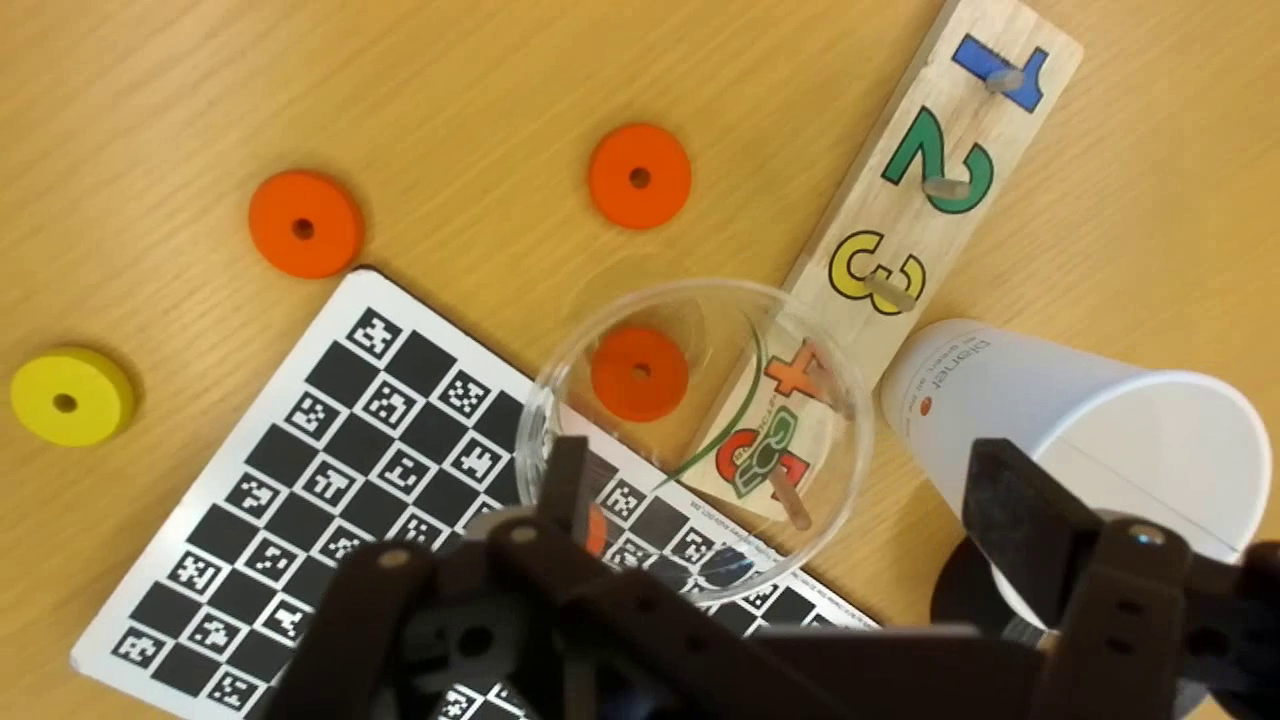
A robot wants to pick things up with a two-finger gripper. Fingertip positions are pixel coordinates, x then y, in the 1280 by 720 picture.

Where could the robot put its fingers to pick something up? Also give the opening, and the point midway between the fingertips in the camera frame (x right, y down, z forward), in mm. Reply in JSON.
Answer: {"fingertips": [[588, 238], [688, 108]], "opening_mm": 58, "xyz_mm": [-2, -69, 268]}

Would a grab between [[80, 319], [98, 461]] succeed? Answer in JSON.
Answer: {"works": true}

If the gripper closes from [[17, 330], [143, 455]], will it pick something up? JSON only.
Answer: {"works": true}

